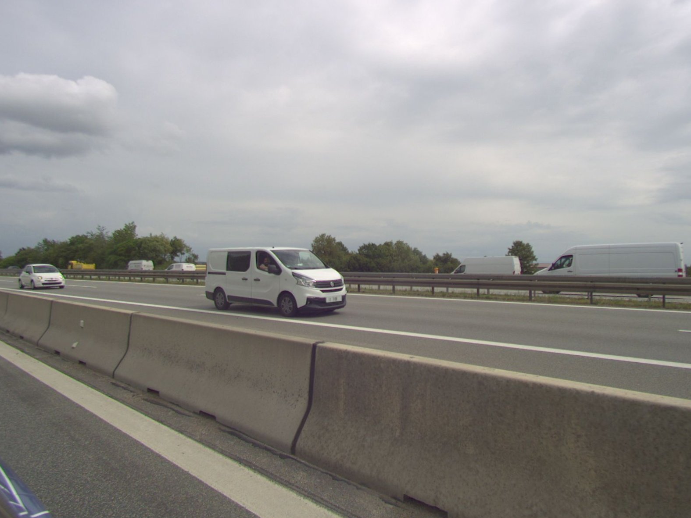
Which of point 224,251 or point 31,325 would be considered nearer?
point 31,325

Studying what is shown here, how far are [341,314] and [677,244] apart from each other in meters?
17.3

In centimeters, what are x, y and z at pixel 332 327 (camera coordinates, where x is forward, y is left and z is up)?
(1003, 30, -152)

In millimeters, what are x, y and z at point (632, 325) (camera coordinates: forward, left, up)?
(9786, -6480, -1454)

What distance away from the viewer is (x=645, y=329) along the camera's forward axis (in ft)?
30.6

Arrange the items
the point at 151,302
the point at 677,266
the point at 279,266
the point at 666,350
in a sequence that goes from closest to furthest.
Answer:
1. the point at 666,350
2. the point at 279,266
3. the point at 151,302
4. the point at 677,266

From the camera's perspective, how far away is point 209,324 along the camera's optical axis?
36.2 feet

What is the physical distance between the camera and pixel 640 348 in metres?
7.18

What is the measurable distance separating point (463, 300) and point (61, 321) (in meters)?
13.3

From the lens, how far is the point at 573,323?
10285mm

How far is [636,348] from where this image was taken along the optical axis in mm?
7223

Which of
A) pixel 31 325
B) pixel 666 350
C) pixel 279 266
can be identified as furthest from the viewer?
pixel 279 266

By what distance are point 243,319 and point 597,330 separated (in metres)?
8.44

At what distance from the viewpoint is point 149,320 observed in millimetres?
11881

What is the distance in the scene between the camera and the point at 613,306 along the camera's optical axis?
14.0m

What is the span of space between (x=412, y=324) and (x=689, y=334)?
5.51 metres

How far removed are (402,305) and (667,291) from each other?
800cm

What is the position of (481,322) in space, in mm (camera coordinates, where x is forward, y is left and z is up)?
(10519, -3283, -1486)

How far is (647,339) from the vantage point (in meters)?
8.02

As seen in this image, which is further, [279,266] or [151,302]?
[151,302]

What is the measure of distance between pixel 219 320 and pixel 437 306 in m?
7.23

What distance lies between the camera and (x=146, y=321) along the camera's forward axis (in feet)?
37.8

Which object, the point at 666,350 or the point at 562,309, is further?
the point at 562,309
